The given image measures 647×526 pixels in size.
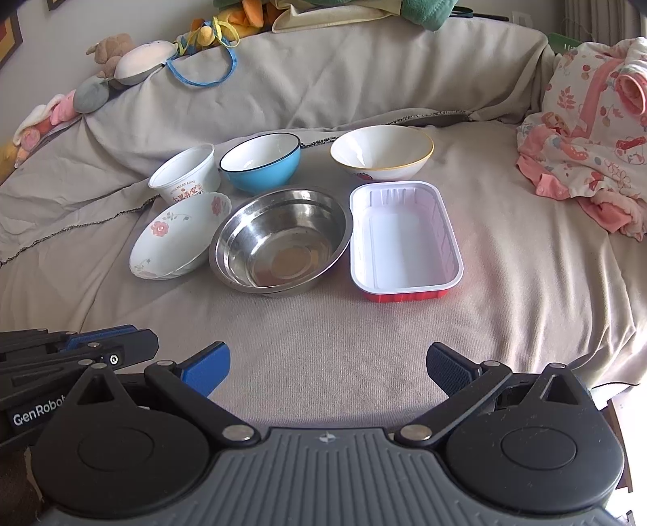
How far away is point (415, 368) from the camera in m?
0.271

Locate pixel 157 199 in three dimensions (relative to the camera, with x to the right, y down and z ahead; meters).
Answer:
(-0.388, -0.168, 0.593)

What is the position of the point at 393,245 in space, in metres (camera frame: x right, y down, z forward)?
(0.080, -0.033, 0.363)

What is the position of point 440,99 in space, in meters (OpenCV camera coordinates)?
(0.267, -0.412, 0.596)

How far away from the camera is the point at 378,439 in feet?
0.178

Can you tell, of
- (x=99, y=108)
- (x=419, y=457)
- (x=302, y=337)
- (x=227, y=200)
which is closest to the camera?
(x=419, y=457)

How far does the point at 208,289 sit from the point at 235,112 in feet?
1.526

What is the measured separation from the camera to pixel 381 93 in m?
0.600

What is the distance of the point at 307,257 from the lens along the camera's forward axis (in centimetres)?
37.4

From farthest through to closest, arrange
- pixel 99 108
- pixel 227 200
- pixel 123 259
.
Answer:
pixel 99 108 → pixel 123 259 → pixel 227 200

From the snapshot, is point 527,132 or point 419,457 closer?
point 419,457

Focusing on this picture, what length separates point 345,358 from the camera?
0.290m

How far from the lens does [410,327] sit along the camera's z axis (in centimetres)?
29.8

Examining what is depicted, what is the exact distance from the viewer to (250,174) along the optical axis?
0.423m

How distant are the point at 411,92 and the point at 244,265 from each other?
55.4cm

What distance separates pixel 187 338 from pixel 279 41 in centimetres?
61.5

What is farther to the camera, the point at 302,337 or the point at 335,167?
the point at 335,167

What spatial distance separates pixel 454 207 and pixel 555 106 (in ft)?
1.323

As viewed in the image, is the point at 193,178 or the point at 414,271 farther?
the point at 193,178

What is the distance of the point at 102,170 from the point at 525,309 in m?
1.008

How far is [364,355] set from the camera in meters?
0.288

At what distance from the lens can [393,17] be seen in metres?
0.472

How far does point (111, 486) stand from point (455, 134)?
26.68 inches
